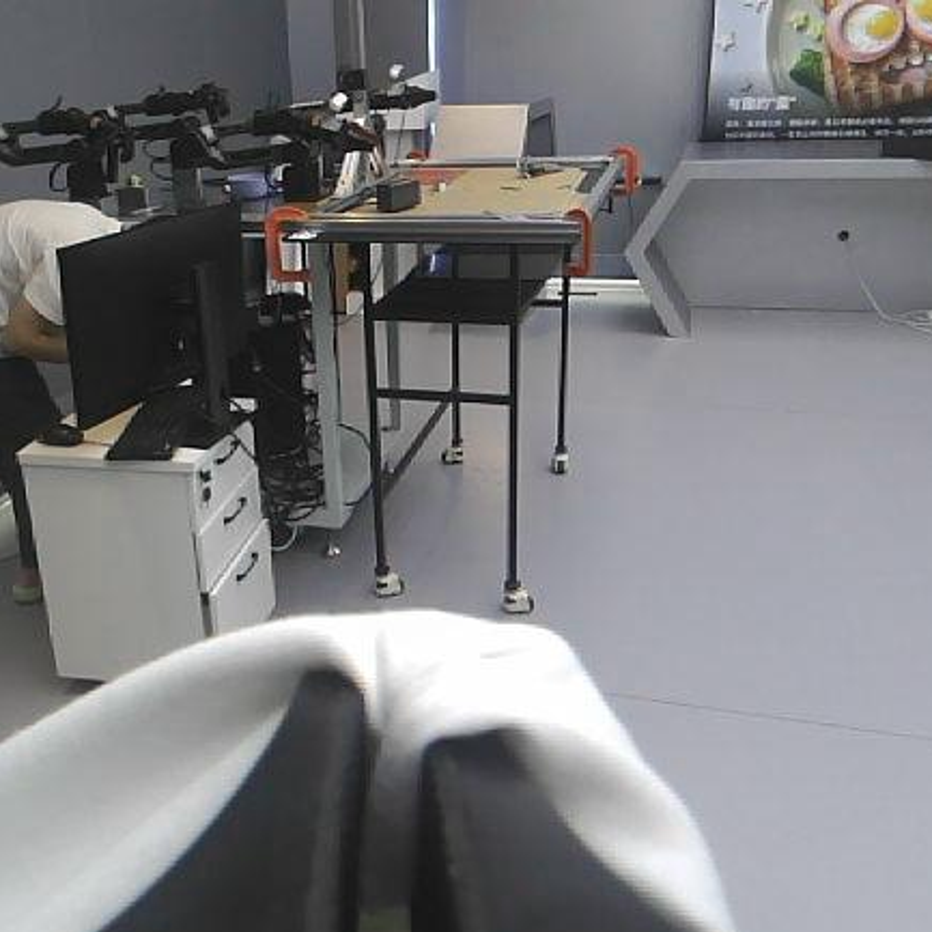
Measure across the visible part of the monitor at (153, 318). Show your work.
True size ~ 36.8 cm
Edges: (148, 222), (158, 394)
Size in pixels = sqrt((158 - 148)**2 + (394 - 222)**2) = 172 px
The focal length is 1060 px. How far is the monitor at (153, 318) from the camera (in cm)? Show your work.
Distance from the camera = focal length * true size / size in pixels = 1060 * 36.8 / 172 = 226.8 cm
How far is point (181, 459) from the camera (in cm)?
215.9
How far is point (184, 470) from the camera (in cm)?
215.8
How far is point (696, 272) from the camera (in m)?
4.989
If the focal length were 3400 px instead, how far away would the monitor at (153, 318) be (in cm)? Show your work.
Distance from the camera = focal length * true size / size in pixels = 3400 * 36.8 / 172 = 727.4 cm
